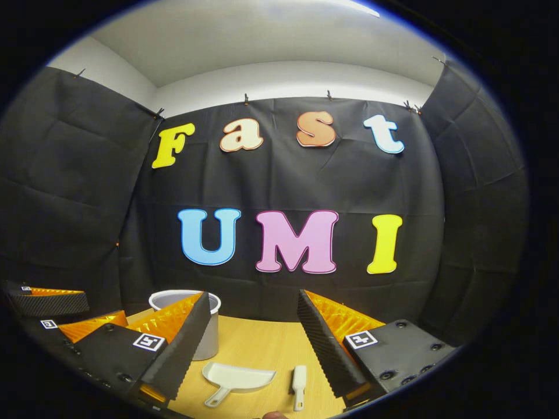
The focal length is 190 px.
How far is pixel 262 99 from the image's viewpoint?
105.2cm

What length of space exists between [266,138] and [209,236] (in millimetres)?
705

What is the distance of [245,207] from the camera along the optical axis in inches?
37.47

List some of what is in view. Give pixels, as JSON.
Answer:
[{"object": "small white broom", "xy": [299, 384]}, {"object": "dustpan", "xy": [238, 377]}]

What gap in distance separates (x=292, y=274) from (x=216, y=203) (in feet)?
1.92

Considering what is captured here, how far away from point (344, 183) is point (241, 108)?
2.792 feet

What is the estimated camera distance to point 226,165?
39.63 inches

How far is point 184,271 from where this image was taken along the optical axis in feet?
3.08

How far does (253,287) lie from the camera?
877 millimetres

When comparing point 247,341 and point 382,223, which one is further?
point 382,223

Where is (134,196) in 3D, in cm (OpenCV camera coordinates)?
(-101.2, -11.0, 102.5)

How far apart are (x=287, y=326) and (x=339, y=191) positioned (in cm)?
80.3

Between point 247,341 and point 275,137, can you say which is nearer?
point 247,341

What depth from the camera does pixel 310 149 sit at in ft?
3.10

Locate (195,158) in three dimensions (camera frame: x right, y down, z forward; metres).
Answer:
(-0.511, -0.369, 1.041)

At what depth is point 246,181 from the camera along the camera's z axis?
38.10 inches

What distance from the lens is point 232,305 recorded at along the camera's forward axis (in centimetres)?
87.6
